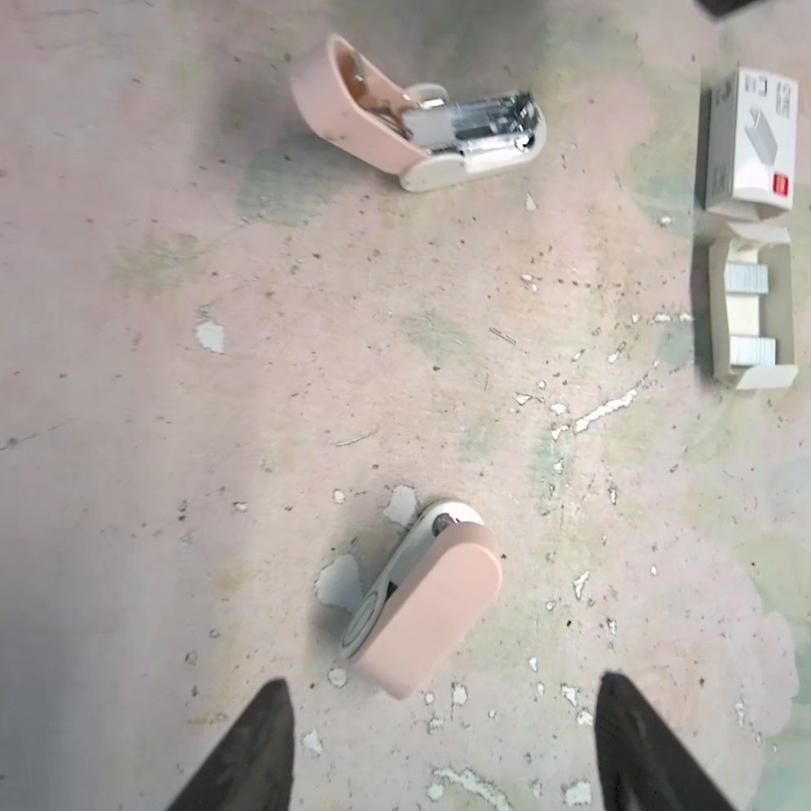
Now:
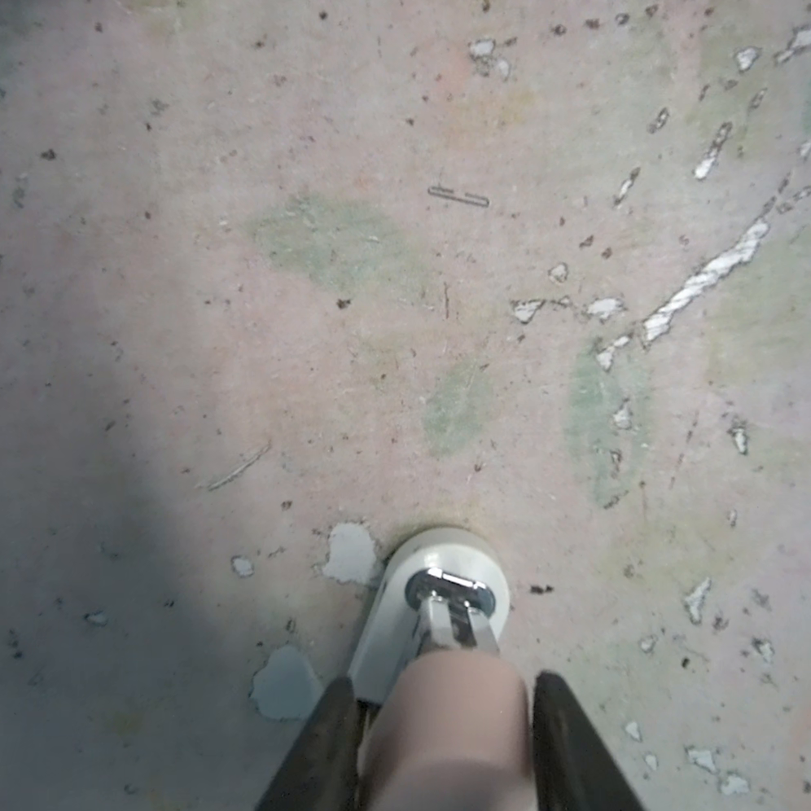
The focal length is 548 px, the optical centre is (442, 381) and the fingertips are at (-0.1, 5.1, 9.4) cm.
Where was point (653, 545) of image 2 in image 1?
[562, 544]
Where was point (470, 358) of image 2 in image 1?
[490, 414]
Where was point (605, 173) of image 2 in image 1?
[569, 346]
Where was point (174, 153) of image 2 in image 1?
[377, 274]
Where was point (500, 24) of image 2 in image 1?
[536, 270]
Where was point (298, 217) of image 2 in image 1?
[426, 321]
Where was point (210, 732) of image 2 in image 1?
[281, 603]
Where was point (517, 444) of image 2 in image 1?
[504, 467]
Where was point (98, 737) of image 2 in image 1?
[209, 589]
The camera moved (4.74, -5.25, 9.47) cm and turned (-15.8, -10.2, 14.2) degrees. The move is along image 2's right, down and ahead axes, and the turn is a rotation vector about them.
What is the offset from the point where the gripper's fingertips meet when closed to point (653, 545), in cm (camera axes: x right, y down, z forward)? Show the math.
Match in image 1: (562, 544)
Lens distortion: small
With the camera's turn undone = (562, 544) rotated by (15.8, 10.2, -14.2) degrees = (682, 347)
Disparity in y = 347 - 545 = -198 px
Pixels from centre = 347 - 381 = -34 px
Depth = (focal length · move down - pixels from centre · move ahead) / disparity = (548 · (-5.25) - (-34) · 9.47) / (-198) = (-2877 - (-321.98)) / (-198) = -2555.02 / (-198) = 12.9 cm
Right of the camera ≈ 5.0 cm
Down from the camera ≈ 3.6 cm
Offset = (right, down, depth) - fingertips = (5.0, 3.6, 12.9) - (-0.1, 5.1, 9.4) = (5.1, -1.5, 3.5) cm
Between the fingers? no
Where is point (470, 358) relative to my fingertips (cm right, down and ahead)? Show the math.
Match in image 1: (490, 414)
Lens distortion: small
With the camera's turn undone = (490, 414) rotated by (15.8, 10.2, -14.2) degrees = (581, 234)
Disparity in y = 234 - 358 = -124 px
Pixels from centre = 234 - 381 = -147 px
Depth = (focal length · move down - pixels from centre · move ahead) / disparity = (548 · (-5.25) - (-147) · 9.47) / (-124) = (-2877 - (-1392.09)) / (-124) = -1484.91 / (-124) = 12.0 cm
Right of the camera = (x - centre x) · depth / focal length = (470 - 442) · 12.0 / 548 = 0.6 cm
Down from the camera = (y - centre y) · depth / focal length = (358 - 381) · 12.0 / 548 = -0.5 cm
Offset = (right, down, depth) - fingertips = (0.6, -0.5, 12.0) - (-0.1, 5.1, 9.4) = (0.7, -5.6, 2.6) cm
Between the fingers? no
